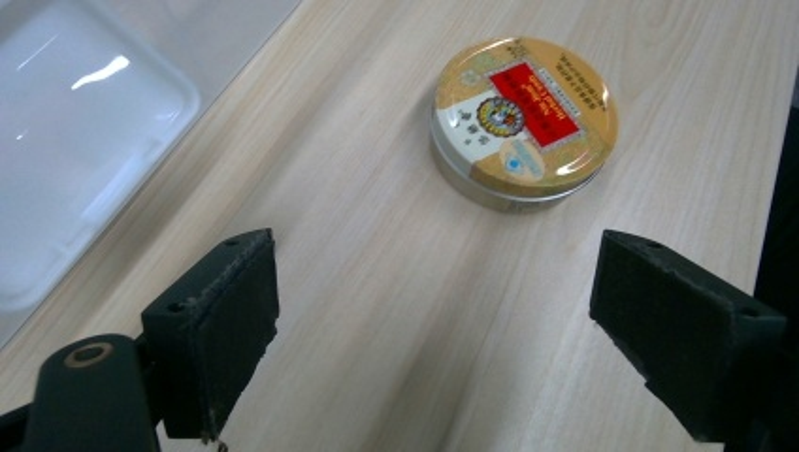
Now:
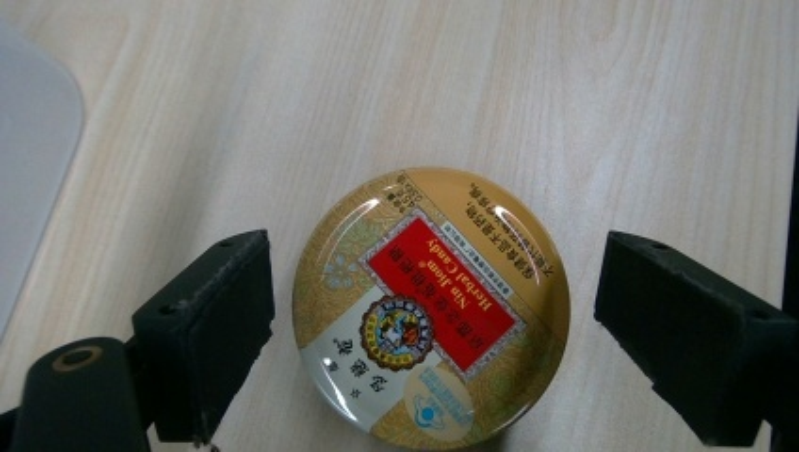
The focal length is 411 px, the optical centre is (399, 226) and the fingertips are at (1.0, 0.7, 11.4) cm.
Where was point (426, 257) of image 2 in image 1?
[526, 83]
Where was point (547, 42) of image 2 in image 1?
[617, 20]
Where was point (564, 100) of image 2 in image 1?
[624, 52]
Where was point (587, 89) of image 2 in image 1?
[641, 50]
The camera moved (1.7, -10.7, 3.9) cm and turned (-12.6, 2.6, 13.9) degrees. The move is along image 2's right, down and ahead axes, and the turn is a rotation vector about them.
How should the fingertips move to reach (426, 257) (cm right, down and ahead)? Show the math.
Same point in image 1: (526, 83)
Lens distortion: small
Without the rotation = (526, 83) rotated by (12.6, -2.6, -13.9) degrees = (466, -54)
Parallax in y = -54 − 257 = -311 px
Pixels from centre = -54 − 226 = -280 px
Depth = (focal length × move down − pixels from centre × move ahead) / parallax = (411 × (-10.7) − (-280) × 3.9) / (-311) = (-4397.7 − (-1092)) / (-311) = -3305.7 / (-311) = 10.6 cm
Right of the camera = (x − centre x) × depth / focal length = (426 − 399) × 10.6 / 411 = 0.7 cm
Down from the camera = (y − centre y) × depth / focal length = (257 − 226) × 10.6 / 411 = 0.8 cm
From the fingertips = (right, down, depth) − fingertips = (0.7, 0.8, 10.6) − (1.0, 0.7, 11.4) = (-0.3, 0.1, -0.8) cm
Between the fingers? yes
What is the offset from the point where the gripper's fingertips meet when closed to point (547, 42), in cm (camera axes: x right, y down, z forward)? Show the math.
Same point in image 1: (617, 20)
Lens distortion: small
Without the rotation = (617, 20) rotated by (12.6, -2.6, -13.9) degrees = (553, -157)
Parallax in y = -157 − 42 = -199 px
Pixels from centre = -157 − 226 = -383 px
Depth = (focal length × move down − pixels from centre × move ahead) / parallax = (411 × (-10.7) − (-383) × 3.9) / (-199) = (-4397.7 − (-1493.7)) / (-199) = -2904 / (-199) = 14.6 cm
Right of the camera = (x − centre x) × depth / focal length = (547 − 399) × 14.6 / 411 = 5.3 cm
Down from the camera = (y − centre y) × depth / focal length = (42 − 226) × 14.6 / 411 = -6.5 cm
From the fingertips = (right, down, depth) − fingertips = (5.3, -6.5, 14.6) − (1.0, 0.7, 11.4) = (4.3, -7.2, 3.2) cm
Between the fingers? no
